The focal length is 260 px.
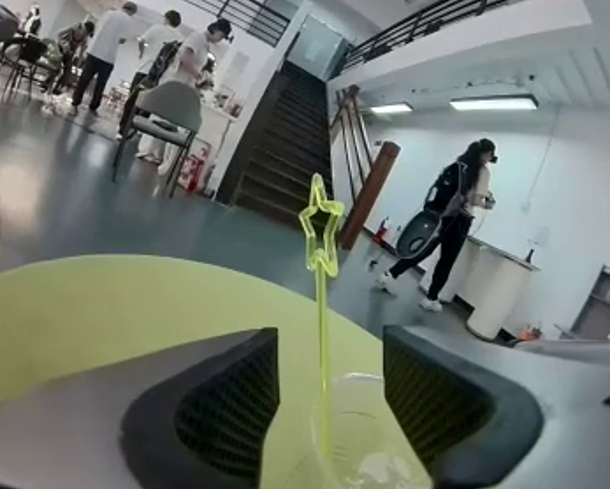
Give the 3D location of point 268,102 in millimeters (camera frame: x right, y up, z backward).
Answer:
(-344, 1217, -2099)

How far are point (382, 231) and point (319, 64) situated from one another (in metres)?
5.379

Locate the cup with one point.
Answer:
[368, 481]

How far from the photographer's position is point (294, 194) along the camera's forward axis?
2.885 m

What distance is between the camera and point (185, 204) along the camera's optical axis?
1.844 metres

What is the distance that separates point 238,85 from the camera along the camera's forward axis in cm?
490.8

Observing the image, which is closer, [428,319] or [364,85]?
[428,319]

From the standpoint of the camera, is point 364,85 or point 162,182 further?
point 364,85

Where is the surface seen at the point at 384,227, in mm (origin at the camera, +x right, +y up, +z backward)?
(1181, 235, -3859)

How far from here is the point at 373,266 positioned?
2.726 meters

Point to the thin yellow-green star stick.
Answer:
(322, 368)

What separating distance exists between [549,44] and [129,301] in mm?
2551

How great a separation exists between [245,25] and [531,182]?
620.1cm

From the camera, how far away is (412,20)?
10.023 feet

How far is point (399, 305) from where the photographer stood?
201.8 centimetres

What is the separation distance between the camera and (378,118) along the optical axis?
15.785 feet

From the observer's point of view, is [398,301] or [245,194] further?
[245,194]

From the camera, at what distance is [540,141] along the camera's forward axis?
199.3 cm

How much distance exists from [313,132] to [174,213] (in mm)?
2872
